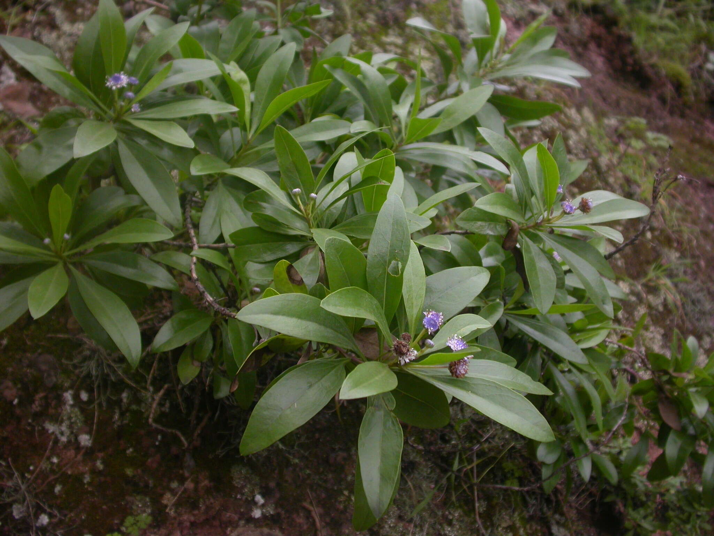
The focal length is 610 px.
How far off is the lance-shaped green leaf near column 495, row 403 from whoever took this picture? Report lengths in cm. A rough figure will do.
About 31 cm.

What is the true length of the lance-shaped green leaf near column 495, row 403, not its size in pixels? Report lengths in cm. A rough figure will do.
About 8 cm.

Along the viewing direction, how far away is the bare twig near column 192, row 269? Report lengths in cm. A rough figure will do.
About 38 cm.

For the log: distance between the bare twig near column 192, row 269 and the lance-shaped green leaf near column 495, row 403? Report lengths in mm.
About 195 mm.

